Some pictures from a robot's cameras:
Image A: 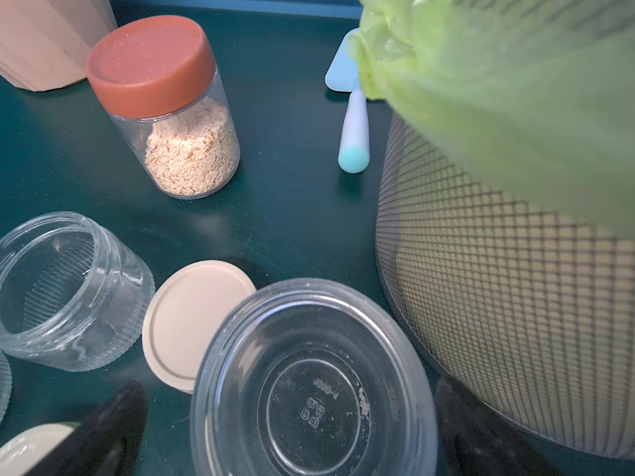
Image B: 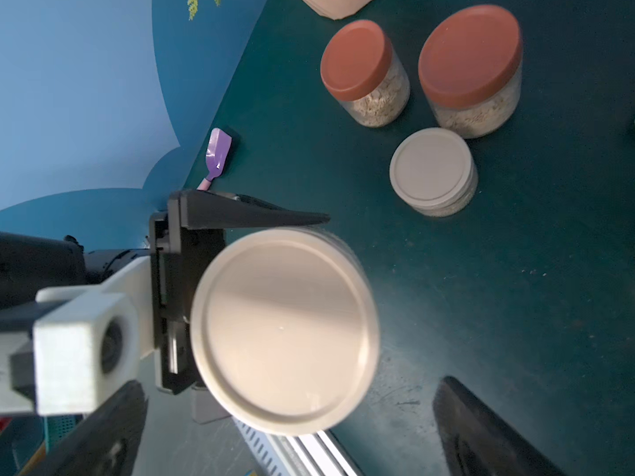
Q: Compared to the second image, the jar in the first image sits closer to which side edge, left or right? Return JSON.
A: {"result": "left"}
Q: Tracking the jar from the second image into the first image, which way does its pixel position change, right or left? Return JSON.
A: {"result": "left"}
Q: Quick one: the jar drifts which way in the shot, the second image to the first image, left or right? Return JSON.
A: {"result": "left"}
